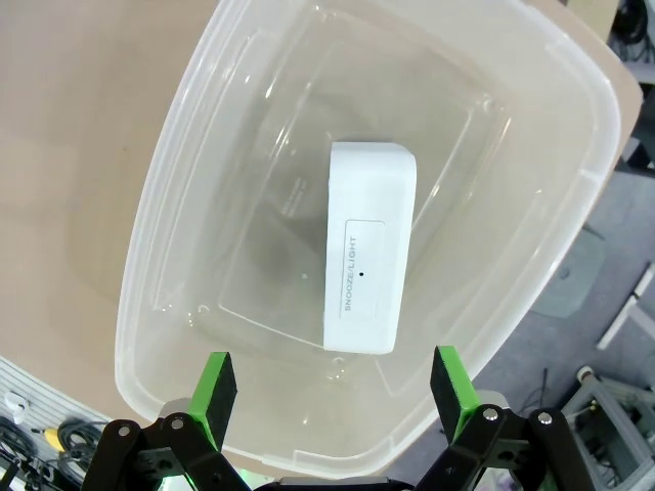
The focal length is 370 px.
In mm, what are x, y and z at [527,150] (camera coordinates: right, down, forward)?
(133, -69, 219)

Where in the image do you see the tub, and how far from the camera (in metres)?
[165, 205], 0.176 metres

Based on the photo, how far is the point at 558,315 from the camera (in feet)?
3.01

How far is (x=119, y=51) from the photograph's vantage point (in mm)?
219

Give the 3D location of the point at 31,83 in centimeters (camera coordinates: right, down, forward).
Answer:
(-25.3, -14.5, 21.9)

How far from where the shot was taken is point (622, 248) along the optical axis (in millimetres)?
1314

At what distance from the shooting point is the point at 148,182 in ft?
0.53

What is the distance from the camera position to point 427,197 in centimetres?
27.2

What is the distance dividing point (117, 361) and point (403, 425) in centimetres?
20.6

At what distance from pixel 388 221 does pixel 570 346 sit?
5.976ft

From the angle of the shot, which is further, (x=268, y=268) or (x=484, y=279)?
(x=268, y=268)

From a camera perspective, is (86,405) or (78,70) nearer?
(78,70)

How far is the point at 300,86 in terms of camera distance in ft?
0.78

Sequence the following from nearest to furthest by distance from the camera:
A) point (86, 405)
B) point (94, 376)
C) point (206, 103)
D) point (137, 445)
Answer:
point (137, 445)
point (206, 103)
point (94, 376)
point (86, 405)

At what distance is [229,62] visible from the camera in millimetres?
160

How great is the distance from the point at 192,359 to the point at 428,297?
7.92 inches

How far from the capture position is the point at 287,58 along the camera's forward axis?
22.9 centimetres

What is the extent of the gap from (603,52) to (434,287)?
10.03 inches
